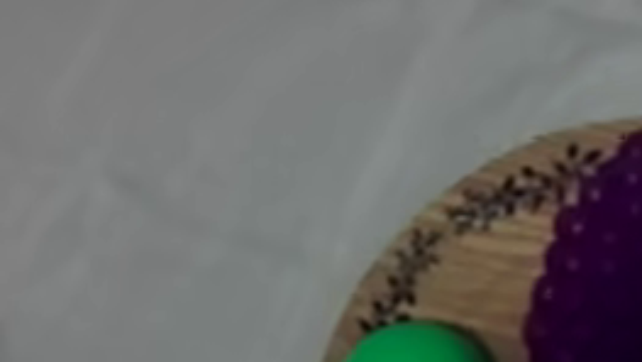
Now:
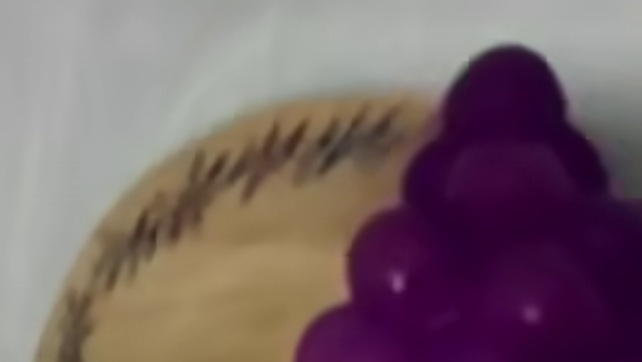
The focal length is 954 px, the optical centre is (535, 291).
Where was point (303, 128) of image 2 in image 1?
out of view
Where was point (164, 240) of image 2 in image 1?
[513, 207]
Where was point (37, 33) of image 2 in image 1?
[421, 3]
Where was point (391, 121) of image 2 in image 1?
out of view
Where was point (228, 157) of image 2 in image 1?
[590, 153]
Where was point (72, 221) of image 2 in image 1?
[421, 170]
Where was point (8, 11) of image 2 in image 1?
out of view
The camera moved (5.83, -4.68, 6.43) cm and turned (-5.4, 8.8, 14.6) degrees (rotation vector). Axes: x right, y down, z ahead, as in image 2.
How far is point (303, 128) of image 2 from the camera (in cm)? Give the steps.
In image 1: out of view, so can't triangulate
Estimated depth ≈ 34.9 cm
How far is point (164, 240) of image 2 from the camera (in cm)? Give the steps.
In image 1: (513, 207)
Lens distortion: too large to triangulate
Estimated depth ≈ 36.3 cm
